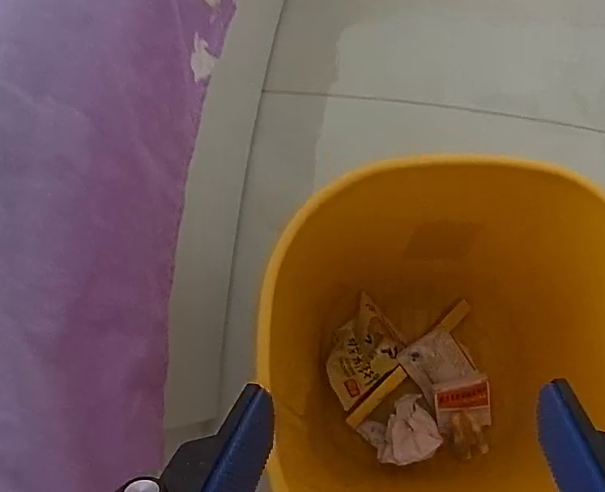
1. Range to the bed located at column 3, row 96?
16.4cm
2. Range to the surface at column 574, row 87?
66.2cm
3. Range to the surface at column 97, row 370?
19.5cm
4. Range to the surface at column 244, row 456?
9.8cm
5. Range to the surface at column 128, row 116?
21.5cm
